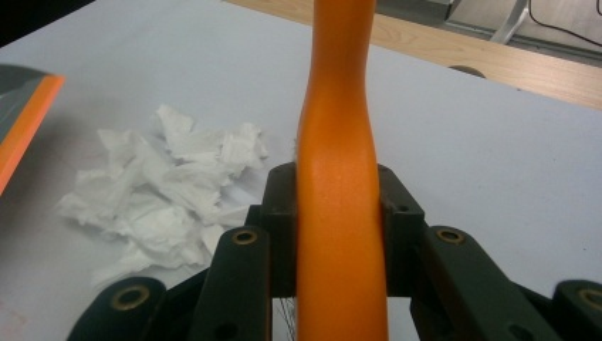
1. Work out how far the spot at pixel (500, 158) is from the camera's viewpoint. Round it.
0.24 m
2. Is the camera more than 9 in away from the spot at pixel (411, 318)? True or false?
false
